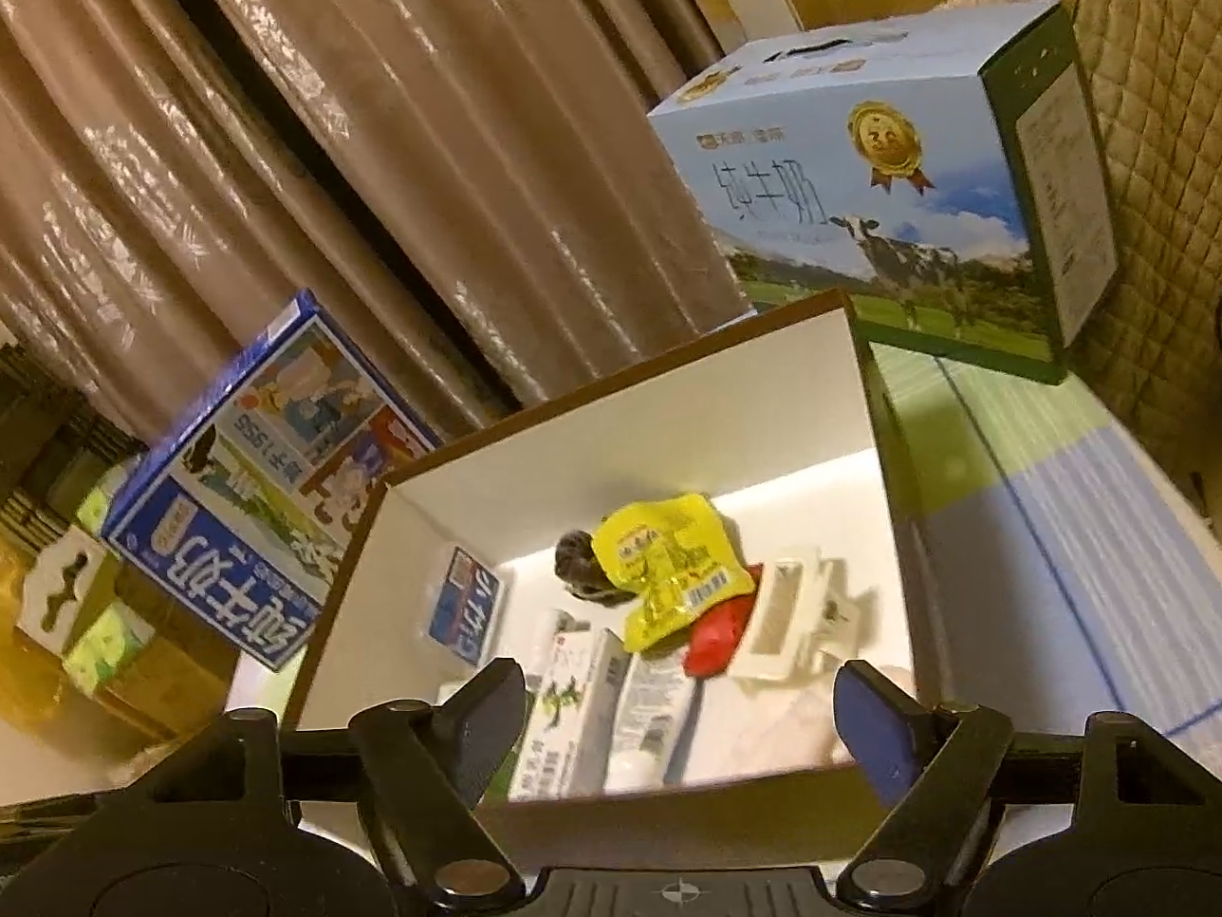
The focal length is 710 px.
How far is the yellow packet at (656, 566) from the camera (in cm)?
42.2
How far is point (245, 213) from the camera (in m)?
1.191
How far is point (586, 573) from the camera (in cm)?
43.9
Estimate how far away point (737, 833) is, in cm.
24.8
